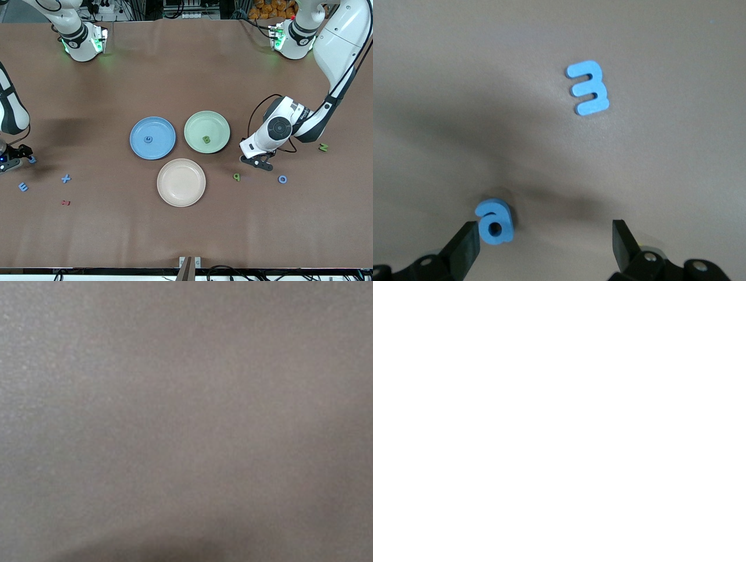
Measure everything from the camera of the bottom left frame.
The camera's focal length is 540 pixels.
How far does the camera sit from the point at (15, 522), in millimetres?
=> 152 mm.
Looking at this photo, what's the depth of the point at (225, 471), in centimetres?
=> 14.5 cm.
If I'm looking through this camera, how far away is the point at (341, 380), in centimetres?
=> 13.8 cm.
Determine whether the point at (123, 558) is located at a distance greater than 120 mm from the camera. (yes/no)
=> Yes.
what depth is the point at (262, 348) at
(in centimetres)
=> 13.8 cm.
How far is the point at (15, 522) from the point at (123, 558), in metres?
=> 0.031 m.
